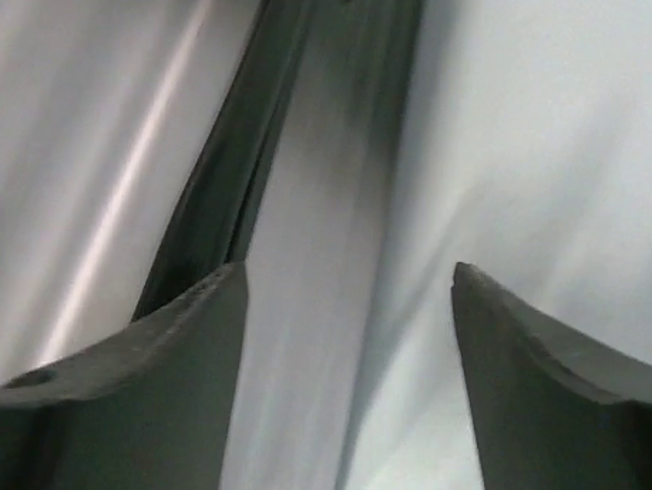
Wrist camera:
Could you estimate how far pixel [504, 365] is from the camera?
10.1 cm
From where this photo was taken, how far away is pixel [501, 191]?
24.4 cm
How much greater is the camera distance to pixel [403, 472] than to pixel [100, 259]?
10.0 cm
what is distance between pixel [580, 459] and pixel [501, 191]
18.9 cm
Say the depth of pixel [467, 298].
13.3 cm
What distance separates pixel [125, 349] from the camera?
9.4 cm
Estimate how far from the lens pixel [580, 459] is.
6.8 cm
